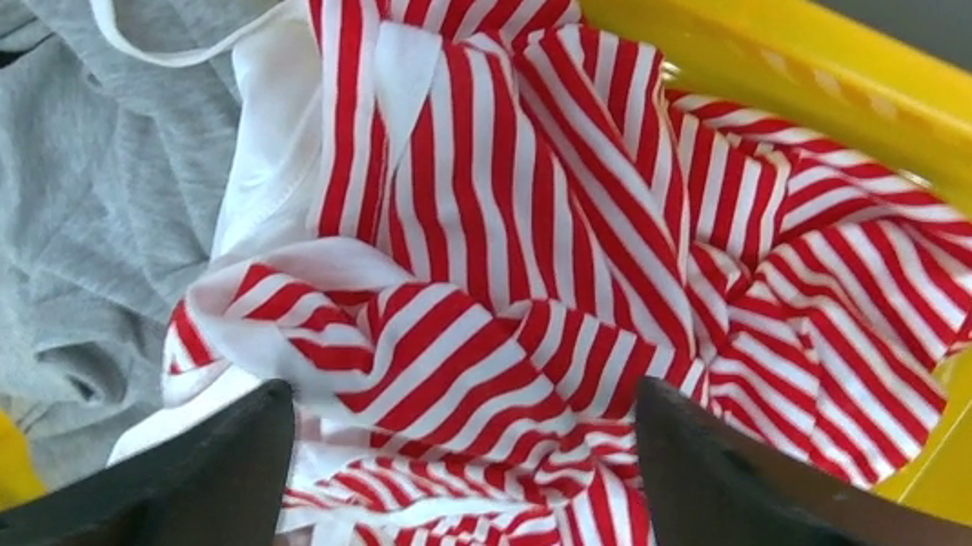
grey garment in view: yes
